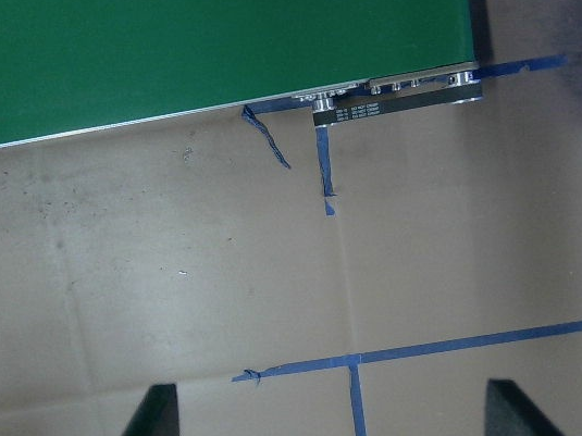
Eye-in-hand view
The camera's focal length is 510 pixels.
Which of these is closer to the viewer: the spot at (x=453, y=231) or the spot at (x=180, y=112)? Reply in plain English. Looking at the spot at (x=453, y=231) and the spot at (x=180, y=112), what sits nearer the lens is the spot at (x=180, y=112).
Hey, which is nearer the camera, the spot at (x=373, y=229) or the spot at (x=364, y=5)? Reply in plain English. Comparing how far the spot at (x=373, y=229) and the spot at (x=364, y=5) are from the camera, the nearer is the spot at (x=364, y=5).
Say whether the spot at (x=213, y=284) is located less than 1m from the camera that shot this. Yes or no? yes
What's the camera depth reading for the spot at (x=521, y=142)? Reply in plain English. The image puts the spot at (x=521, y=142) at a depth of 0.438m.
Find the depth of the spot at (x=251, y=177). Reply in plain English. The image puts the spot at (x=251, y=177) at a depth of 0.442m.
